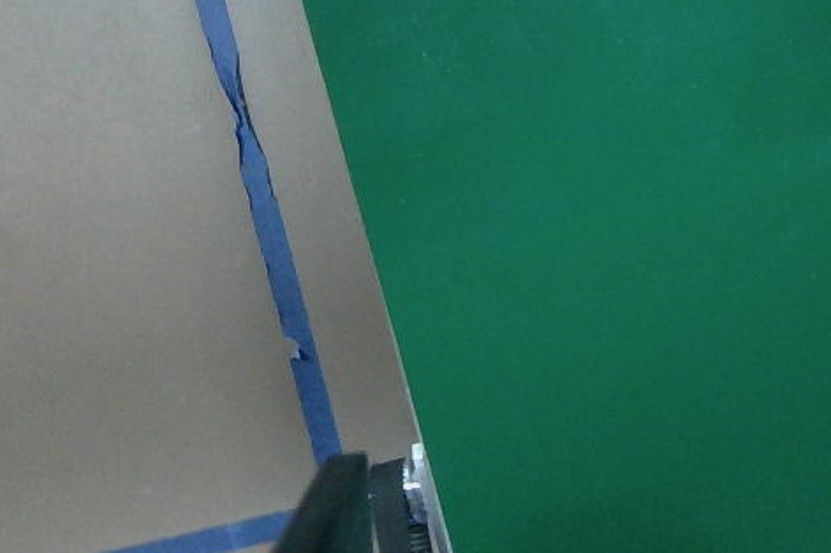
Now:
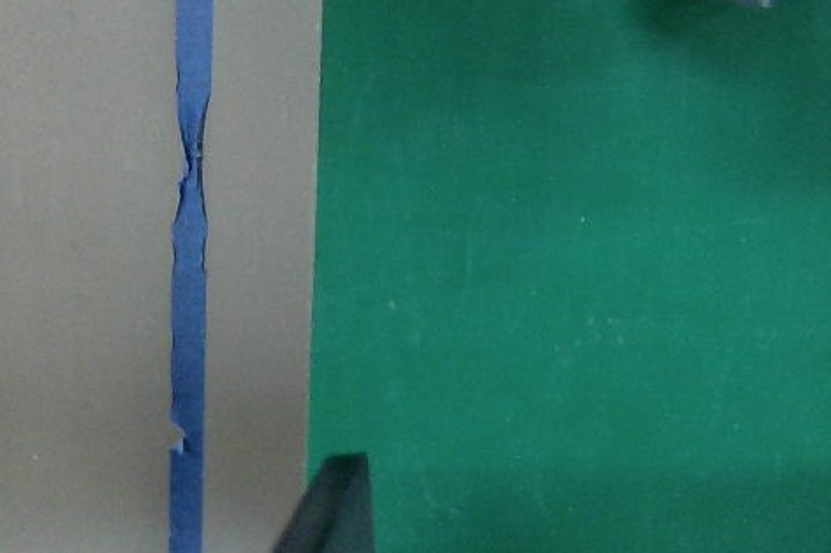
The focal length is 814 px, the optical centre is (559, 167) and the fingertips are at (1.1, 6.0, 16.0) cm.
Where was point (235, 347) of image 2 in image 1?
[319, 257]
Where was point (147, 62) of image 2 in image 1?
[183, 44]
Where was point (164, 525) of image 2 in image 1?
[303, 431]
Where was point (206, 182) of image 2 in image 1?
[256, 124]
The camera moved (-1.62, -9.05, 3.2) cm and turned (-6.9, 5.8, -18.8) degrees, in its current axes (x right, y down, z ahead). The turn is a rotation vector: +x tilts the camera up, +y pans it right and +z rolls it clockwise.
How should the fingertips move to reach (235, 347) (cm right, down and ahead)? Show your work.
Match in image 1: (319, 257)
Lens distortion: small
With the camera's turn undone = (319, 257) rotated by (6.9, -5.8, 18.8) degrees = (227, 63)
Shift in y = 63 − 347 = -284 px
Pixels from centre = 63 − 167 = -104 px
Depth = (focal length × move down − pixels from centre × move ahead) ÷ shift = (814 × (-9.05) − (-104) × 3.2) ÷ (-284) = (-7366.7 − (-332.8)) ÷ (-284) = -7033.9 ÷ (-284) = 24.8 cm
Right of the camera = (x − centre x) × depth ÷ focal length = (235 − 559) × 24.8 ÷ 814 = -9.9 cm
Down from the camera = (y − centre y) × depth ÷ focal length = (347 − 167) × 24.8 ÷ 814 = 5.5 cm
Offset = (right, down, depth) − fingertips = (-9.9, 5.5, 24.8) − (1.1, 6.0, 16.0) = (-11.0, -0.5, 8.8) cm
Between the fingers? no
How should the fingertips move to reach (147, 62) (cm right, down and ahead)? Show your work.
Match in image 1: (183, 44)
Lens distortion: small
With the camera's turn undone = (183, 44) rotated by (6.9, -5.8, 18.8) degrees = (146, -207)
Shift in y = -207 − 62 = -269 px
Pixels from centre = -207 − 167 = -374 px
Depth = (focal length × move down − pixels from centre × move ahead) ÷ shift = (814 × (-9.05) − (-374) × 3.2) ÷ (-269) = (-7366.7 − (-1196.8)) ÷ (-269) = -6169.9 ÷ (-269) = 22.9 cm
Right of the camera = (x − centre x) × depth ÷ focal length = (147 − 559) × 22.9 ÷ 814 = -11.6 cm
Down from the camera = (y − centre y) × depth ÷ focal length = (62 − 167) × 22.9 ÷ 814 = -3.0 cm
Offset = (right, down, depth) − fingertips = (-11.6, -3.0, 22.9) − (1.1, 6.0, 16.0) = (-12.7, -9.0, 6.9) cm
Between the fingers? no
